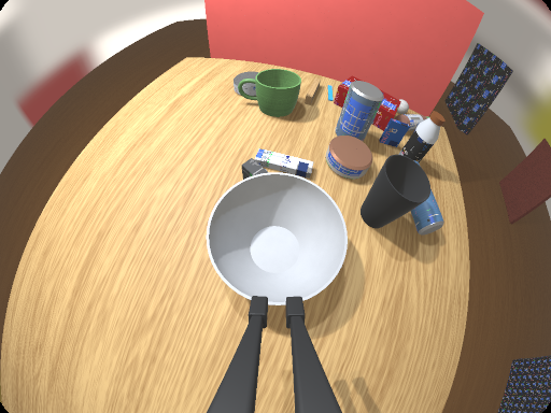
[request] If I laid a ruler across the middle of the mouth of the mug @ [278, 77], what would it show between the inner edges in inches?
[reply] about 3.5 inches
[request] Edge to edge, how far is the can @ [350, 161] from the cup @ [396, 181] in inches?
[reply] about 1.6 inches
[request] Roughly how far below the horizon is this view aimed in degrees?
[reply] about 62°
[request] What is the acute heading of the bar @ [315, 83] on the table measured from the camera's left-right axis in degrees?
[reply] about 70°
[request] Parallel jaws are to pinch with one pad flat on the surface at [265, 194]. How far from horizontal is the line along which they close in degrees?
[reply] about 30°
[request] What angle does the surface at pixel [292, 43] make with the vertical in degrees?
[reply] about 0°
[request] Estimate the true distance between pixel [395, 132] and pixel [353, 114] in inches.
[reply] about 4.8 inches
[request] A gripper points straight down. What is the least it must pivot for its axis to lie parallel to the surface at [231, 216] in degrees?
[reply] about 31°
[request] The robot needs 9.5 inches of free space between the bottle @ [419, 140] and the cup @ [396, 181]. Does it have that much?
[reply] no
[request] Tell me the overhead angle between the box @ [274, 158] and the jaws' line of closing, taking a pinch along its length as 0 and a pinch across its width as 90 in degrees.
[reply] about 14°
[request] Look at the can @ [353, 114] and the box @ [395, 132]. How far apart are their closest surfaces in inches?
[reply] about 1.6 inches
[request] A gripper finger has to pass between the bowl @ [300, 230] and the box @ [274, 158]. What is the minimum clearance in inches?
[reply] about 2.9 inches
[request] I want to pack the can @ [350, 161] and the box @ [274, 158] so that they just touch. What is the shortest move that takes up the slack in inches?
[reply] about 1.2 inches
